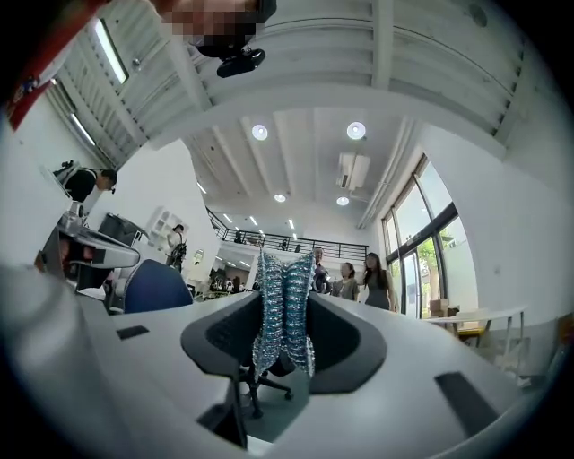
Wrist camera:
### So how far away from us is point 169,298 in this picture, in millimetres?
about 620 mm

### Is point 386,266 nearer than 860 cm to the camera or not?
yes

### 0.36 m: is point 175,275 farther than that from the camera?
yes

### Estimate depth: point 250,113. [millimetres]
about 1126 mm

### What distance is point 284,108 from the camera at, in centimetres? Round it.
about 105 cm

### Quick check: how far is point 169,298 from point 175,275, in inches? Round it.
about 6 in

